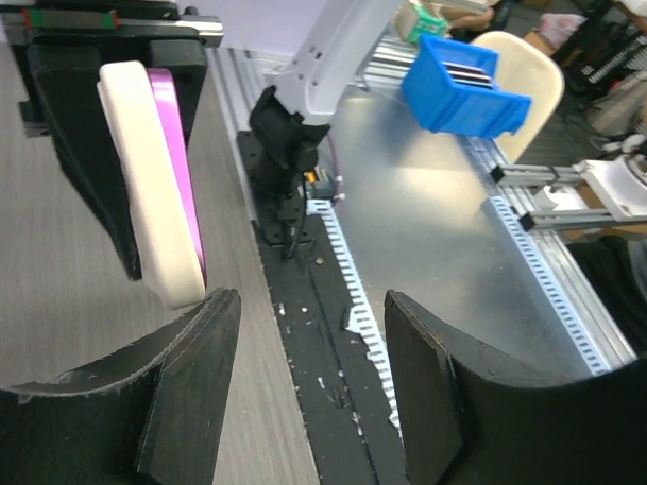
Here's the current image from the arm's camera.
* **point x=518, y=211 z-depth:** 78.6 centimetres
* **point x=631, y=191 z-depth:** 84.9 centimetres
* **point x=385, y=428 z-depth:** 45.7 centimetres
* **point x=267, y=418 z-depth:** 41.9 centimetres
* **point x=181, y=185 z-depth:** 11.6 centimetres
